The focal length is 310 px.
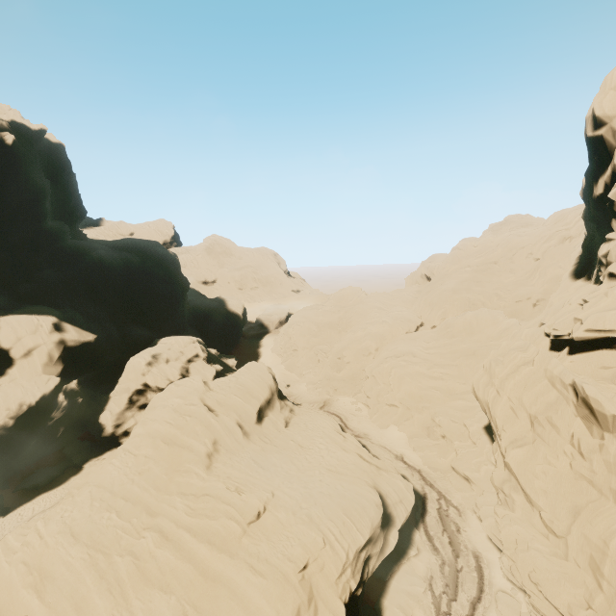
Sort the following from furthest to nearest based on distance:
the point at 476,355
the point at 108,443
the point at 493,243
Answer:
the point at 493,243, the point at 108,443, the point at 476,355

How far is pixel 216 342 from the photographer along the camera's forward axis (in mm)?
70188

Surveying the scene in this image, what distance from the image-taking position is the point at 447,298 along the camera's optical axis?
4822cm

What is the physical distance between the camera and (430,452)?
3397cm

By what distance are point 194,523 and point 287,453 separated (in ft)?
29.8

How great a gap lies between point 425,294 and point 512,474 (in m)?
37.6

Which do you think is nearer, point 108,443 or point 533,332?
point 533,332

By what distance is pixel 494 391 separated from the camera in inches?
799

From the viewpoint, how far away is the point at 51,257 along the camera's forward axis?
48.4 metres

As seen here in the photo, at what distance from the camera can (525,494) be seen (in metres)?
17.7

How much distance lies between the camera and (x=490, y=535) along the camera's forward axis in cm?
2091

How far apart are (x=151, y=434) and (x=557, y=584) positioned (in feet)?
90.0

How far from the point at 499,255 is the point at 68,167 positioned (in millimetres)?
74318

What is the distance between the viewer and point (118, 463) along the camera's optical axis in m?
24.1

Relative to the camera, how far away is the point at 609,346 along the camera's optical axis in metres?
16.0

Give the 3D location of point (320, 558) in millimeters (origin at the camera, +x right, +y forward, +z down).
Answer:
(708, 18125, 14755)

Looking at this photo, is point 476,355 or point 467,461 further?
point 476,355

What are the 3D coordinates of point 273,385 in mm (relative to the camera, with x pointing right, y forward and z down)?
(-3716, 33500, 8427)

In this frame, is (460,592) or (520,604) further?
(460,592)

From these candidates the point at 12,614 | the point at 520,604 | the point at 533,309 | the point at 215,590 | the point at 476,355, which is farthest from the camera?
the point at 533,309

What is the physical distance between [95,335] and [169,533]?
3370 cm

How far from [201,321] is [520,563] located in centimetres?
6834

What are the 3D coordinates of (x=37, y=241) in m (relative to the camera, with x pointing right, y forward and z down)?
(-40.08, 45.56, -9.90)
